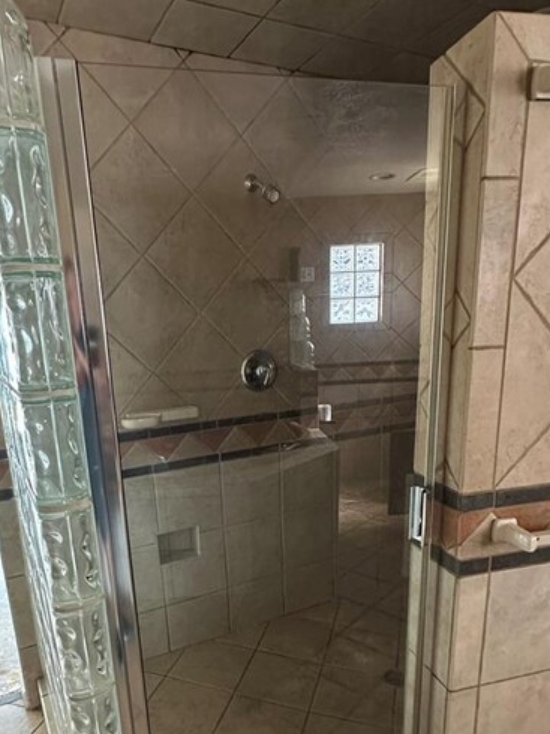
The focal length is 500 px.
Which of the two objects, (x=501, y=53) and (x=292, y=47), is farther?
(x=292, y=47)

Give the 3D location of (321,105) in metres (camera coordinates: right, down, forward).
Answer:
(0.10, -0.63, 1.44)

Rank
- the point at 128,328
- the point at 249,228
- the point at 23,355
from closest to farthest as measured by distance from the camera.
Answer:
the point at 23,355, the point at 128,328, the point at 249,228

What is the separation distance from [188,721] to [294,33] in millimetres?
1917

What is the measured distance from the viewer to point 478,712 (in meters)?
0.93

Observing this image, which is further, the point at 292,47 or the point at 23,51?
the point at 292,47

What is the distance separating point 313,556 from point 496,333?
3.61 ft

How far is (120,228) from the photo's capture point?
1.30 m

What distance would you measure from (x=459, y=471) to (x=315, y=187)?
1.01 m

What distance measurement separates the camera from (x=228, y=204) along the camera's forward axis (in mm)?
1595

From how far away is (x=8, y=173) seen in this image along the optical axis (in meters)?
0.61

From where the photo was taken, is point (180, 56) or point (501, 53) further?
point (180, 56)

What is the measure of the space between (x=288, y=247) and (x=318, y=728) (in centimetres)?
141

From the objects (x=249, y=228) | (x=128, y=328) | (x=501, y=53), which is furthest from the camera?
(x=249, y=228)

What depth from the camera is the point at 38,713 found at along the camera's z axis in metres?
1.36

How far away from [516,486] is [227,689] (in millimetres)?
1051

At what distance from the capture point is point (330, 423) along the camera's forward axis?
1.68 meters

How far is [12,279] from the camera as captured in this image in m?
0.62

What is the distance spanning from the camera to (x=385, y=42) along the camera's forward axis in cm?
173

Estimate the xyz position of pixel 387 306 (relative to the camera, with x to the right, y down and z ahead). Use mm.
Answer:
(314, -149, 1549)

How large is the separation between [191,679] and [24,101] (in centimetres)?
136

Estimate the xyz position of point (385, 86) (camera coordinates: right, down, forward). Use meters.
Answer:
(0.22, -0.56, 1.22)

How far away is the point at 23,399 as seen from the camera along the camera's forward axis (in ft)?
2.04
